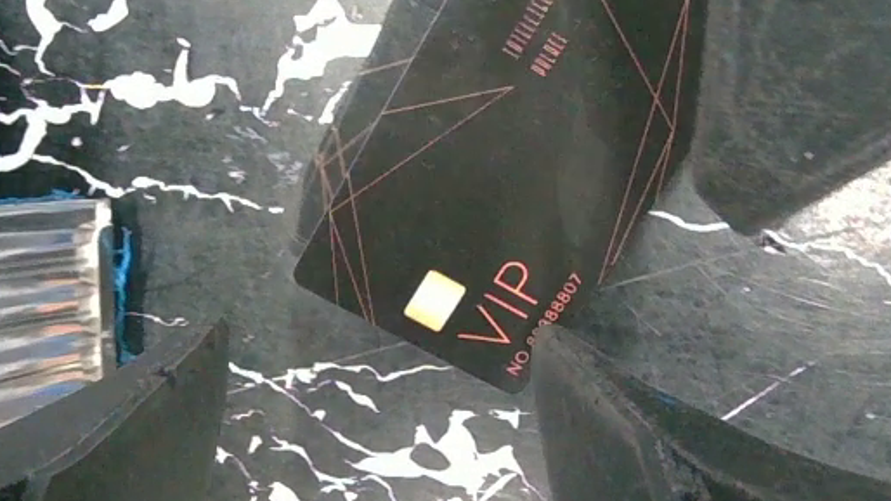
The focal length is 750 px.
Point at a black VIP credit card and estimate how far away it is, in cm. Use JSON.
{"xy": [505, 143], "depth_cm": 14.5}
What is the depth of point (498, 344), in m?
0.15
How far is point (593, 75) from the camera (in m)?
0.14
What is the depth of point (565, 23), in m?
0.14
